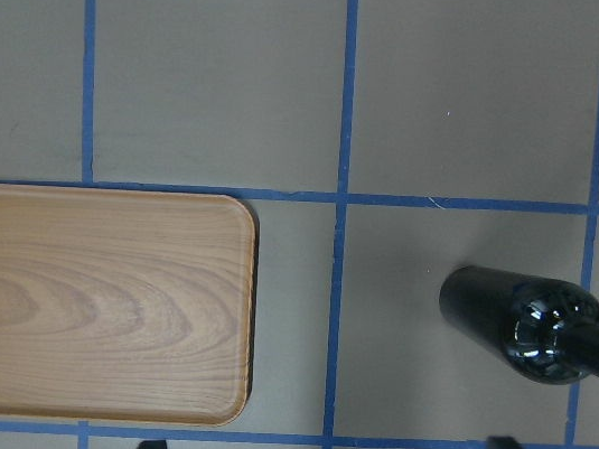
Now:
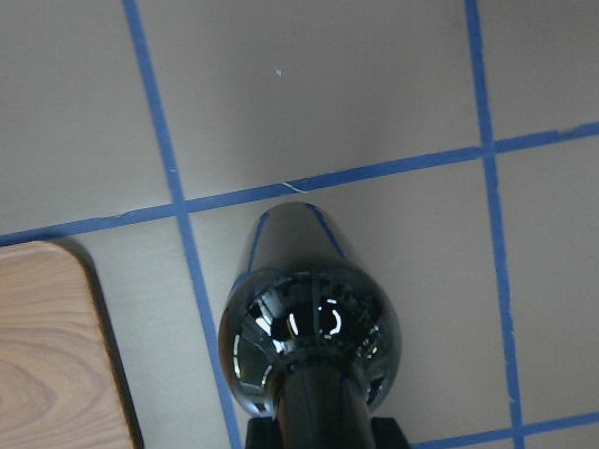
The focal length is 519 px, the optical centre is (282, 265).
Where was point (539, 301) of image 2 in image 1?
hidden
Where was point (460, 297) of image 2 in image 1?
hidden
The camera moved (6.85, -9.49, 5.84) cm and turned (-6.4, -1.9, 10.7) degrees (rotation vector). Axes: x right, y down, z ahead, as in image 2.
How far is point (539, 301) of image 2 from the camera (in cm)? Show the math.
Match in image 1: hidden, so can't triangulate
Depth ≈ 44.1 cm
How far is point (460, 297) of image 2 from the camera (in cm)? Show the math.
Match in image 1: hidden, so can't triangulate
Depth ≈ 44.0 cm
